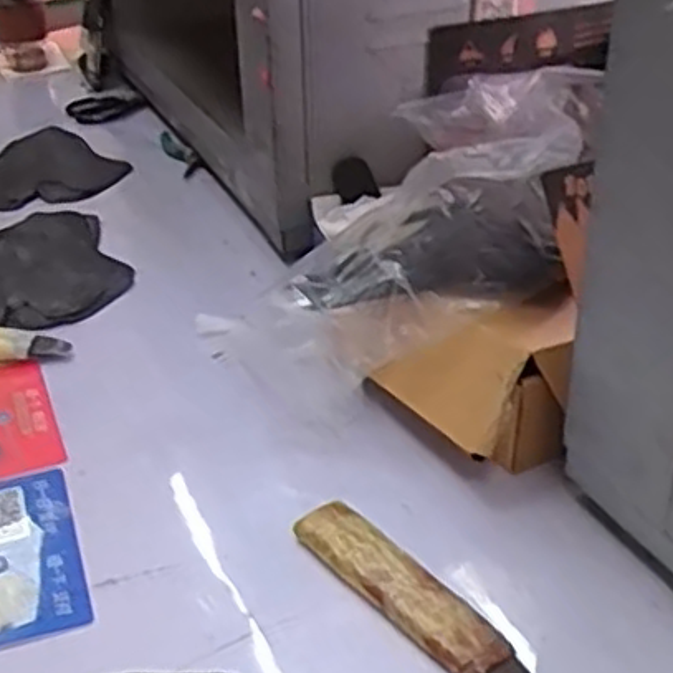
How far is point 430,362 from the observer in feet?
2.251

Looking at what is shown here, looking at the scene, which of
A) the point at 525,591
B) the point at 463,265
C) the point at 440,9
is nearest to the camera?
the point at 525,591

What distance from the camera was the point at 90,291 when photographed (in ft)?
2.955

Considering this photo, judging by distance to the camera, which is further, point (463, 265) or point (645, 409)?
point (463, 265)

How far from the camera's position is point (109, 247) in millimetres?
1019

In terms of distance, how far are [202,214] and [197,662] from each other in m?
0.646

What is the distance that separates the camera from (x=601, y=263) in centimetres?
56.9

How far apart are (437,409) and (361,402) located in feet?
0.275

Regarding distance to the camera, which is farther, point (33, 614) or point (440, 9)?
point (440, 9)

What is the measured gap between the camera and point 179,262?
0.995 metres

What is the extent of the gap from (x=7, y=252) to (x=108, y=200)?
0.190 metres

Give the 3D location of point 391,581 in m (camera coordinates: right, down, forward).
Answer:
(0.032, 0.144, 0.564)

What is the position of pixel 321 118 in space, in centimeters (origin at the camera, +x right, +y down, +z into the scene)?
(-1.4, -20.1, 89.3)

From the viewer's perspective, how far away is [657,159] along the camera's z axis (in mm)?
512

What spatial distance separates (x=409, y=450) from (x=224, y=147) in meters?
0.507

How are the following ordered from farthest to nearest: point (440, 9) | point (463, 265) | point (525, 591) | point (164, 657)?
1. point (440, 9)
2. point (463, 265)
3. point (525, 591)
4. point (164, 657)

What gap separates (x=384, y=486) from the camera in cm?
70.6

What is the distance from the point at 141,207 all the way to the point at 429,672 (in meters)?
0.749

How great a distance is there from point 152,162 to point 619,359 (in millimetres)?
828

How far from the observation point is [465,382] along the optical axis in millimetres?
658

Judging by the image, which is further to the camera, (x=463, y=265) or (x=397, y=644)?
(x=463, y=265)

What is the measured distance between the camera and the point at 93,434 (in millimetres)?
756

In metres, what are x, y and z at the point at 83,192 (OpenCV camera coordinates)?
(-0.305, -0.173, 1.143)
